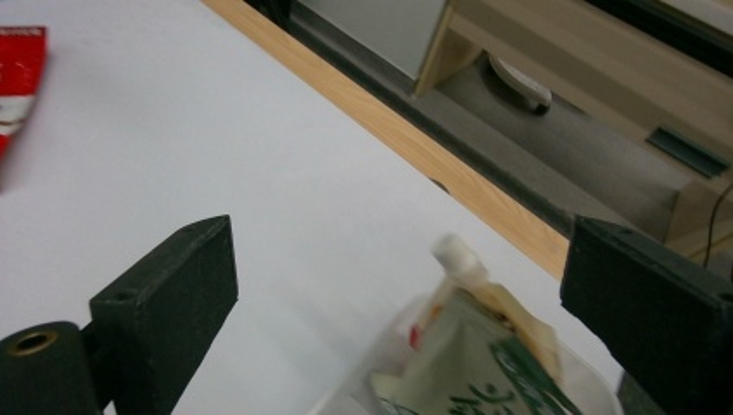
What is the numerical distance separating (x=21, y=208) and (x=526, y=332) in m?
0.389

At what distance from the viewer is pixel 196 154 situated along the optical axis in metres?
0.387

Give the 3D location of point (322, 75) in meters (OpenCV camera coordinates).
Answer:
(-0.064, -0.195, 0.556)

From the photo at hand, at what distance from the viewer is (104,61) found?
44.0cm

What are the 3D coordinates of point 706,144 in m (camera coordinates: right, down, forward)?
(1.026, -0.189, 1.123)

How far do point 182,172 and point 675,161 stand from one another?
56.97 inches

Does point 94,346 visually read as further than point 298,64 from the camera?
No

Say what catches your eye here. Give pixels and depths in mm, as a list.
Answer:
- pouch (471, 355): 199 mm

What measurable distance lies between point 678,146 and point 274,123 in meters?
1.313

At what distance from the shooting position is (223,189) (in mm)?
369

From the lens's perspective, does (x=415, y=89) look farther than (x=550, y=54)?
Yes

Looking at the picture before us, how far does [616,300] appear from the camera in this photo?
0.258ft

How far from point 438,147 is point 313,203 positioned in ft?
0.710

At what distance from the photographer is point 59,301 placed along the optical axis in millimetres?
274

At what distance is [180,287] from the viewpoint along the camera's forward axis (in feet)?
0.233

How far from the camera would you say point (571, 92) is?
127.1cm

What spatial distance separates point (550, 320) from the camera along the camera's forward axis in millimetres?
368
